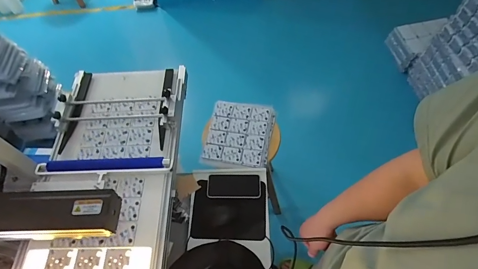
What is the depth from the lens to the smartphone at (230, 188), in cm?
96.5
